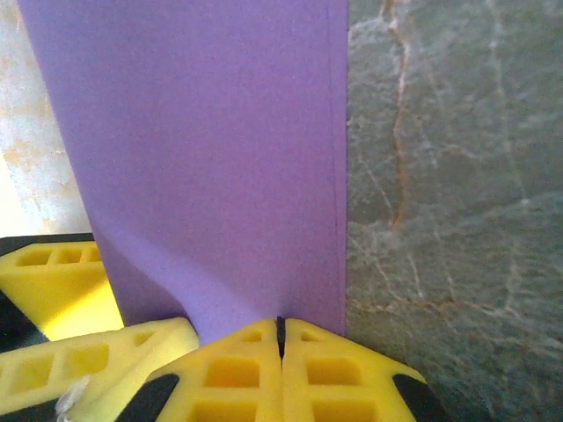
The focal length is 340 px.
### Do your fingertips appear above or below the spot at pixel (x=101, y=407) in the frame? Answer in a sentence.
In the frame, the fingertips are above the spot at pixel (x=101, y=407).

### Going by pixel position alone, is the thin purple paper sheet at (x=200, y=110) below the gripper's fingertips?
No.

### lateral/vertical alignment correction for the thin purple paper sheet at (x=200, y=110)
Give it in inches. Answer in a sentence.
Translate 0.8 inches to the left and 2.3 inches up.

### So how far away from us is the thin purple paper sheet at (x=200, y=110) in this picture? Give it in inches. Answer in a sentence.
It's roughly 3.3 inches from the lens.

